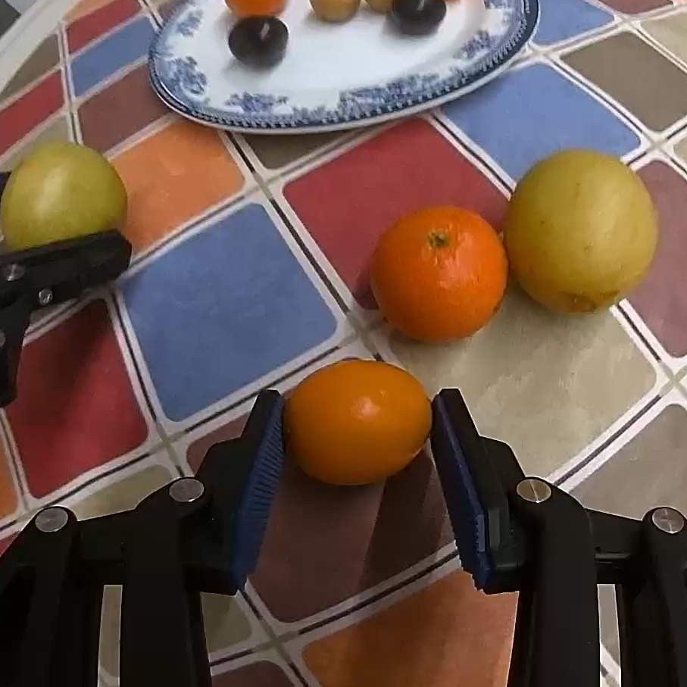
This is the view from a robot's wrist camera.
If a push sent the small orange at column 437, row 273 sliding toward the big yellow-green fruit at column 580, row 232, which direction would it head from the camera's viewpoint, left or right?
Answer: right
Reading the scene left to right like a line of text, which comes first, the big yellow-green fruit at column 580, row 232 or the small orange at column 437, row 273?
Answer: the small orange
